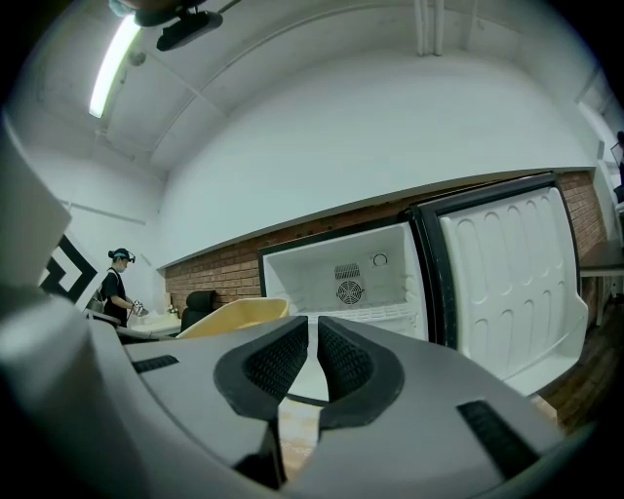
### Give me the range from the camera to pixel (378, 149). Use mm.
roughly 635 mm

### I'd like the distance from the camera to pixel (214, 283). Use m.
roughly 1.152 m

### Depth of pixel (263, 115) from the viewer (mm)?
roughly 1024 mm

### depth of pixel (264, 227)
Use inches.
roughly 32.6 in

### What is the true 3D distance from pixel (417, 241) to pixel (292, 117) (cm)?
roughly 118.5 cm

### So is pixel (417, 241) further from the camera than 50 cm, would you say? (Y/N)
N

